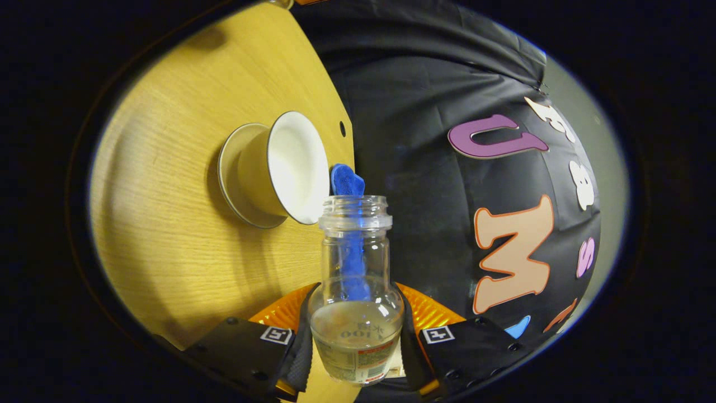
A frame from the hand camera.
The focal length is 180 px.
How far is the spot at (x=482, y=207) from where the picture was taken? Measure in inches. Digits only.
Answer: 18.3
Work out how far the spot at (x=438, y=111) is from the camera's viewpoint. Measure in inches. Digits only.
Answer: 20.4
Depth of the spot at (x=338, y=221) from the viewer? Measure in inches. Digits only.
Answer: 3.6
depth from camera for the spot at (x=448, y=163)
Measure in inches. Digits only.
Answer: 19.3
